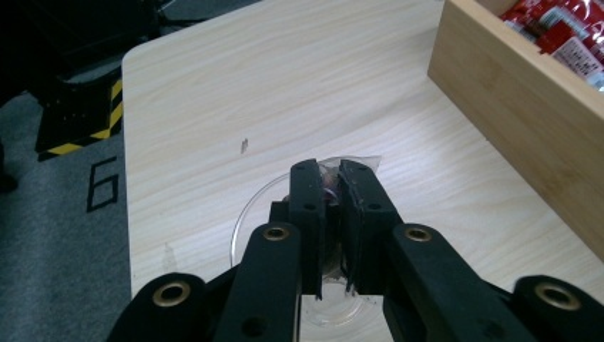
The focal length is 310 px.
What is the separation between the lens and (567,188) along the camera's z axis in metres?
0.190

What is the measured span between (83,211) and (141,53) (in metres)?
0.907

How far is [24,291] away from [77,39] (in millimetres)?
987

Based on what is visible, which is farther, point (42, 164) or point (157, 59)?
point (42, 164)

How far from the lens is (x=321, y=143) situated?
26.5 centimetres

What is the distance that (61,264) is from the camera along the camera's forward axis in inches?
37.43

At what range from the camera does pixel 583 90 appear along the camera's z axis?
165 millimetres

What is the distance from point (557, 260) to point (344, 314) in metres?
0.137

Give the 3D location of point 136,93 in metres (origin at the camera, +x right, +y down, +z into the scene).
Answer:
(-0.183, -0.086, 0.341)

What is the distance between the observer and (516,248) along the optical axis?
197 mm

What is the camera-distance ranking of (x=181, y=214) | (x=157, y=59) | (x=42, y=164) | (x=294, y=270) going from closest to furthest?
1. (x=294, y=270)
2. (x=181, y=214)
3. (x=157, y=59)
4. (x=42, y=164)

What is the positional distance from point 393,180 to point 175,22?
172.4cm

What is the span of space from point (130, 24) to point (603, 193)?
1.661 meters

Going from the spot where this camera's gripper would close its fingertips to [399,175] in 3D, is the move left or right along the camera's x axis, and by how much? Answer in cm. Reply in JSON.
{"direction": "right", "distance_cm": 6.5}

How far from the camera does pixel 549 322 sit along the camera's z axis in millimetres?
50

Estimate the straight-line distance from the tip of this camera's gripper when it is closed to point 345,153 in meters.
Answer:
0.147

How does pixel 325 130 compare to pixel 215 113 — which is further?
pixel 215 113

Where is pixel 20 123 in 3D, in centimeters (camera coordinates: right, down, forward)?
(-123.4, -20.8, 134.9)

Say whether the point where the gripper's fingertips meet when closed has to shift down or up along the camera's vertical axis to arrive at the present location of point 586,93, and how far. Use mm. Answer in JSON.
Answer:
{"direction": "up", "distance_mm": 48}

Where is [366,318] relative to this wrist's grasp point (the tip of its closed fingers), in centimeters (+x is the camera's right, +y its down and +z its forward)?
(3.0, 8.5, 7.8)

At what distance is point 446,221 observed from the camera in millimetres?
213

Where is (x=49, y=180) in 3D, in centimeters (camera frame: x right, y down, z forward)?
(-94.5, 3.7, 114.9)

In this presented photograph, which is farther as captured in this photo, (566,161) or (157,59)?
(157,59)

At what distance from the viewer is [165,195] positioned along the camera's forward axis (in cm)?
26.2

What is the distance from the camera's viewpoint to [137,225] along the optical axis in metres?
0.251

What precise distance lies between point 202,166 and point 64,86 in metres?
1.305

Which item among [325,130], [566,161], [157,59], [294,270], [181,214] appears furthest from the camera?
[157,59]
